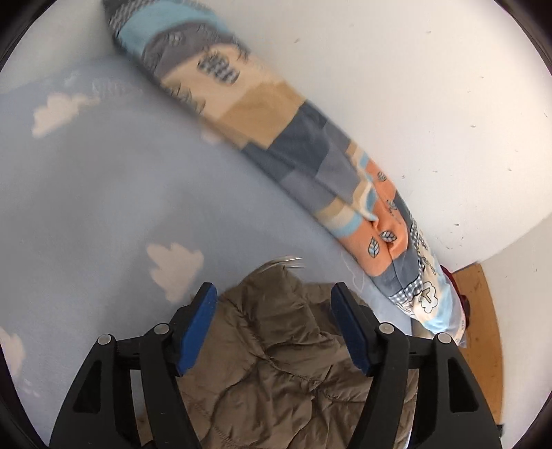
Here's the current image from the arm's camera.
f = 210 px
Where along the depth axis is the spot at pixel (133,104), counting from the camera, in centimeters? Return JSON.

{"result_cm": 30.6}

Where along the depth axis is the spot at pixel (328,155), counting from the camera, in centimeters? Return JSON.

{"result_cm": 45.4}

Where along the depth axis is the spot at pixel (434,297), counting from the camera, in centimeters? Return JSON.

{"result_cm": 55.2}

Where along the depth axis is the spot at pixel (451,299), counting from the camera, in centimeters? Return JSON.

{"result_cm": 59.9}

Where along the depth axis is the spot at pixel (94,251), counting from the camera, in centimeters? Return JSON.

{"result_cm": 18.7}

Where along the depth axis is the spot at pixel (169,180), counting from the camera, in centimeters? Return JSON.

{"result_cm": 30.6}

